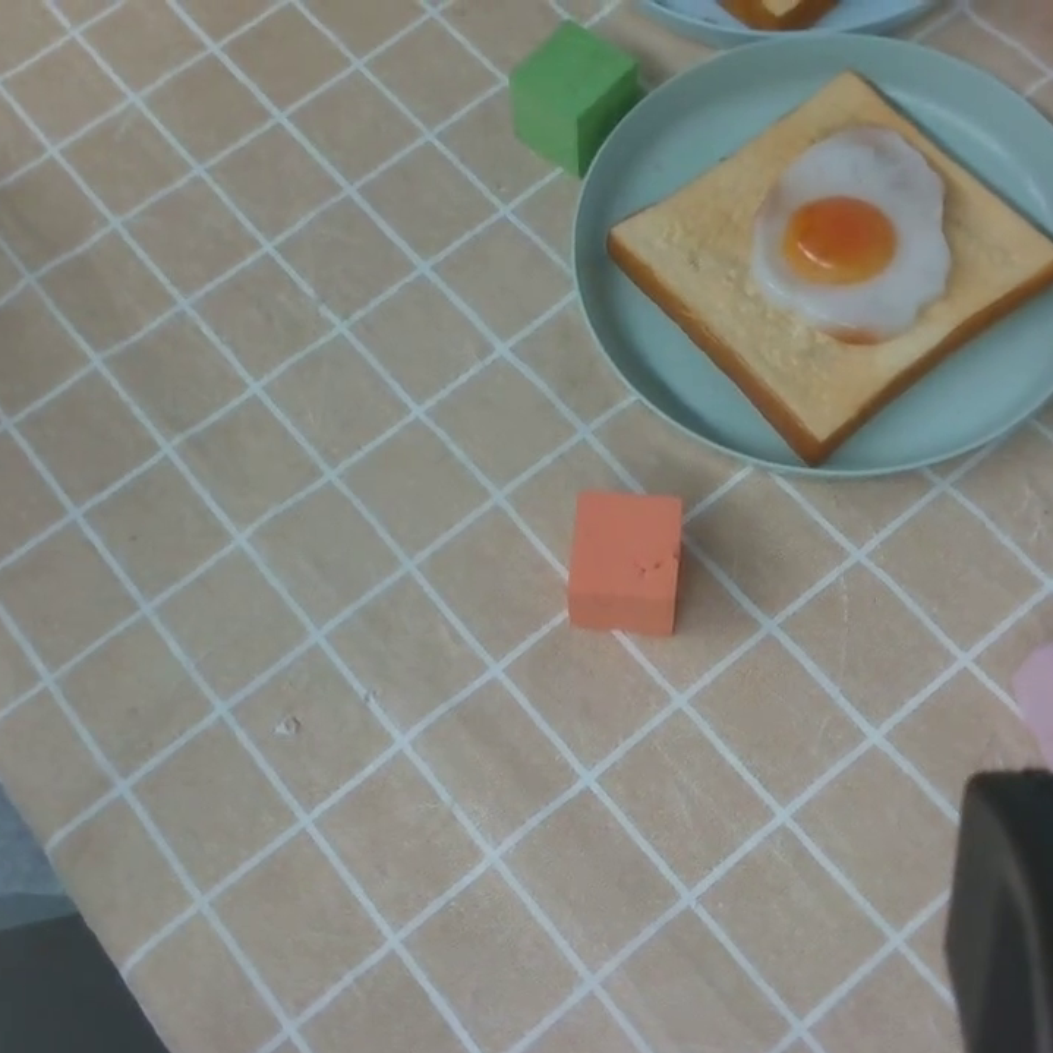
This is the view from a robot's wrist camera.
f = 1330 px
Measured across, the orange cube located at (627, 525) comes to 33 mm.
